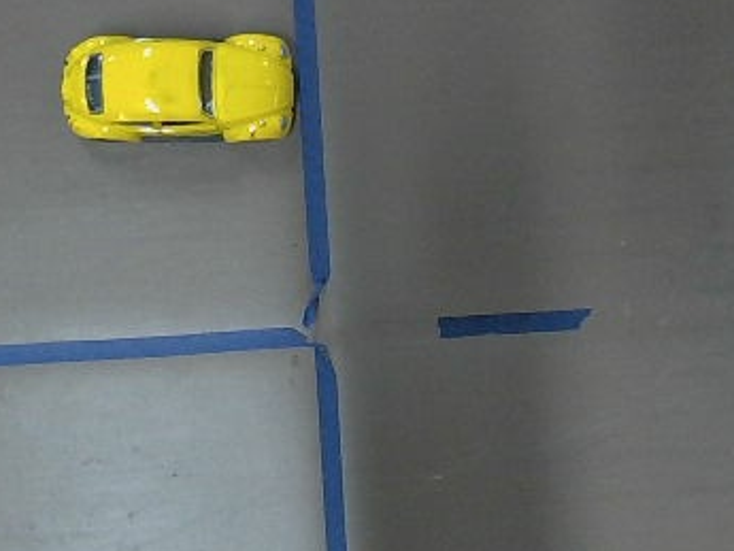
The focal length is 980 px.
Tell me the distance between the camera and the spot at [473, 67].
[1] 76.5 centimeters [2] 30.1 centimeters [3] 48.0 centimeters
[3]
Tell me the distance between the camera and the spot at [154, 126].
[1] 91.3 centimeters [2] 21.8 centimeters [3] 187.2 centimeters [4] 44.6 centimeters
[4]
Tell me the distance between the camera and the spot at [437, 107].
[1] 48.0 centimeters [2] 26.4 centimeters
[1]
